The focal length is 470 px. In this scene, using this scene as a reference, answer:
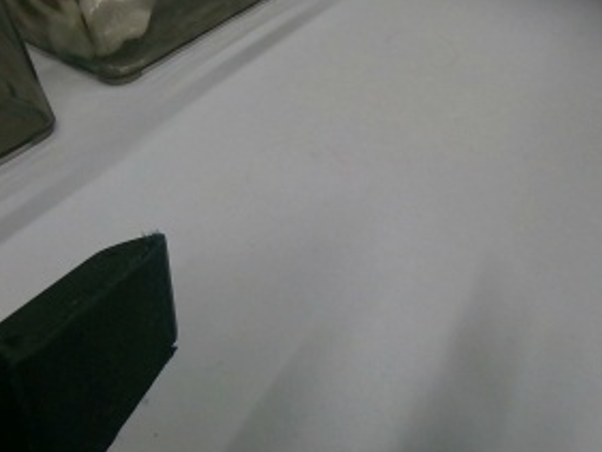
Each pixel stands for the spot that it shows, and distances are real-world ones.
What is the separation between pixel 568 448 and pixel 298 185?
0.408 feet

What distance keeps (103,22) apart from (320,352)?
0.154 metres

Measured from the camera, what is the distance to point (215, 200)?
176 mm

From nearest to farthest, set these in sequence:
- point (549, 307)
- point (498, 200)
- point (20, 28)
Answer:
point (549, 307) → point (498, 200) → point (20, 28)

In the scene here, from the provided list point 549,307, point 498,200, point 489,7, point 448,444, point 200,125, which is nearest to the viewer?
point 448,444

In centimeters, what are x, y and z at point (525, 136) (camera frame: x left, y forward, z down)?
(-10.6, 20.8, -4.3)

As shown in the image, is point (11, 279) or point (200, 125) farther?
point (200, 125)

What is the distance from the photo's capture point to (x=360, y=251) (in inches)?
6.44

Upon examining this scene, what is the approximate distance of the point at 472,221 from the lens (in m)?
0.174

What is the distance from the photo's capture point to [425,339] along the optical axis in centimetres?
14.3

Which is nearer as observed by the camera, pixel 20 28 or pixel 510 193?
pixel 510 193

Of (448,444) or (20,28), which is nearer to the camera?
(448,444)

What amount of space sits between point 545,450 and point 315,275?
8.5 centimetres

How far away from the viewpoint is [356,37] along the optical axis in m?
0.254

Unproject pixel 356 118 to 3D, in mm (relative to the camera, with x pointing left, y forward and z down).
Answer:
(-26, 210, -49)

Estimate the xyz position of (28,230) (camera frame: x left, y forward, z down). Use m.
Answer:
(0.089, 0.166, 0.001)

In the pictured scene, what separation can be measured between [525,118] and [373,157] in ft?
0.280

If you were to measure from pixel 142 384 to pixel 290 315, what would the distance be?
0.073 m

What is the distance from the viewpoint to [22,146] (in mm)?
187

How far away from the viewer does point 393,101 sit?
0.219m

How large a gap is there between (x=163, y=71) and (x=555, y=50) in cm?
22.0

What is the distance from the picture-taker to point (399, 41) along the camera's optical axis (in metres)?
0.254

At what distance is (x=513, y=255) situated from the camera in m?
0.164
